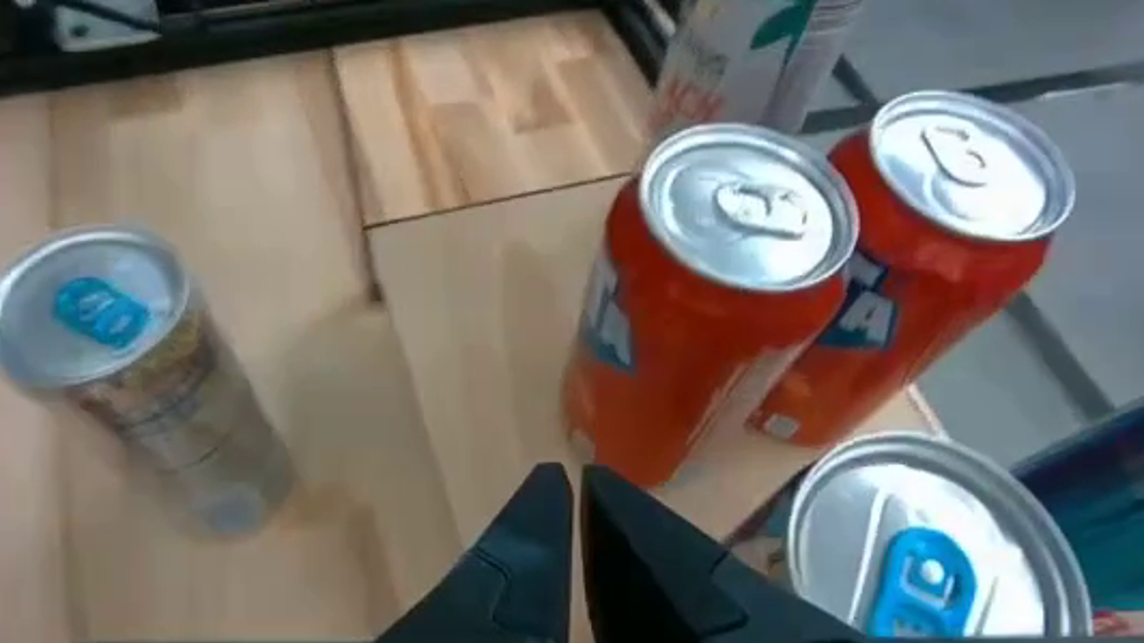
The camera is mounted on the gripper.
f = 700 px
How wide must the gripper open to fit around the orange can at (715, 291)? 5.9 centimetres
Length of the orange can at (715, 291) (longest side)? 12.2 centimetres
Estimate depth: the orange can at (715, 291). 16.2 centimetres
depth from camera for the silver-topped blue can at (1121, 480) 15.4 centimetres
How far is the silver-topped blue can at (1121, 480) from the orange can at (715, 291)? 9.9 centimetres
